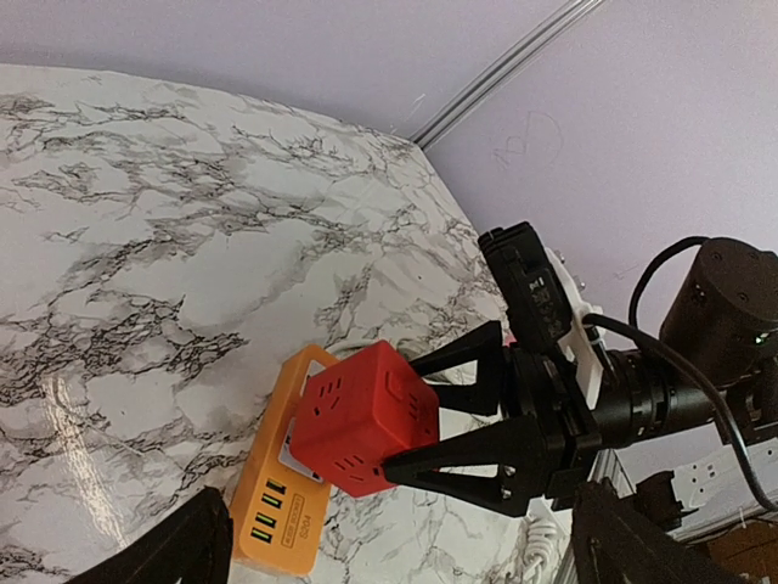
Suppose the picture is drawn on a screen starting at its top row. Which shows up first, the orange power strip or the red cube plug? The red cube plug
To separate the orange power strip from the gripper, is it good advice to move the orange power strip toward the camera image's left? Yes
